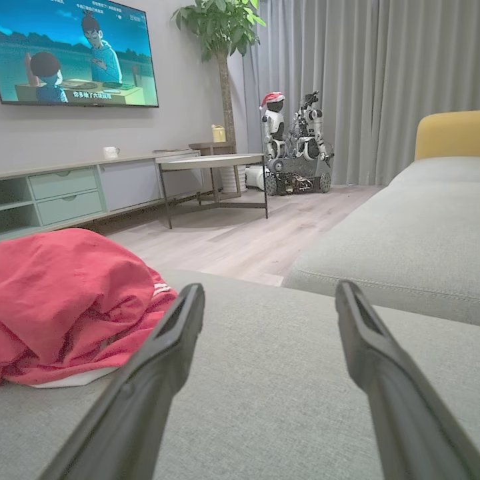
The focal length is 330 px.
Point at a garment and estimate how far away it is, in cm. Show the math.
Location: (103, 54)
Edges: (106, 41), (106, 81)
Span in the image = 81 - 41 = 40 px
Actual span ≈ 27.5 cm
Distance = focal length × actual span / span in the image = 330 × 27.5 / 40 = 226.9 cm
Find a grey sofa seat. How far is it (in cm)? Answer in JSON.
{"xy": [453, 251], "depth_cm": 60.8}
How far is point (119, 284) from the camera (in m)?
0.36
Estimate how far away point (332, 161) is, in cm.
369.8
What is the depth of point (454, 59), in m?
2.90
